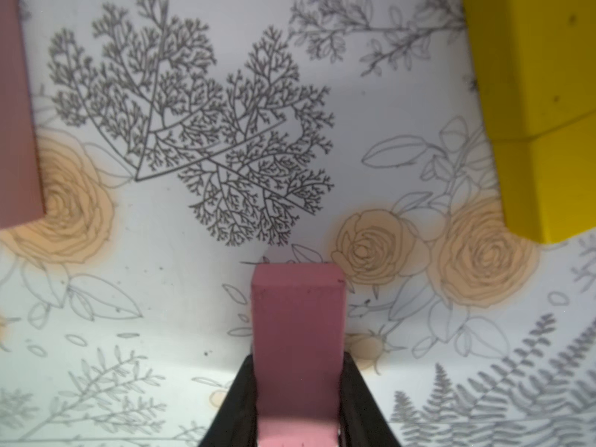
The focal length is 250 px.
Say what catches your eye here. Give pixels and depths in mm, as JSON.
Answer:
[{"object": "yellow blocks", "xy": [562, 116], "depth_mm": 65}, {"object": "pink block", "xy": [298, 305], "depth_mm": 74}]

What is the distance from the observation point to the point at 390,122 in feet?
0.255

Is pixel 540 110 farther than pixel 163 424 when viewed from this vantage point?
No

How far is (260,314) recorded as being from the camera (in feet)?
0.243

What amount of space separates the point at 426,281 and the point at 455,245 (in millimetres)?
16

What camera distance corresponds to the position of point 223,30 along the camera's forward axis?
70 millimetres

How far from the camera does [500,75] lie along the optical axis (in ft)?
0.223

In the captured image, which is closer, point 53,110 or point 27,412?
point 53,110

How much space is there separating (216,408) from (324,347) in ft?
0.197

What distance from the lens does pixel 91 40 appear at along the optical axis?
69 millimetres

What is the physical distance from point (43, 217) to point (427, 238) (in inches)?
5.03

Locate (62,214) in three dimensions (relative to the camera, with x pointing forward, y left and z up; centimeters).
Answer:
(8.0, 7.6, 0.3)

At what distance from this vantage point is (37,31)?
6.7 centimetres

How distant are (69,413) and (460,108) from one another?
177 millimetres

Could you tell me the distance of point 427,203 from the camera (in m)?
0.085

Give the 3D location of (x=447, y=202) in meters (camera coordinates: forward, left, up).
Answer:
(0.085, -0.050, 0.006)

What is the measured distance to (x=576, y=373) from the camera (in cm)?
10.6
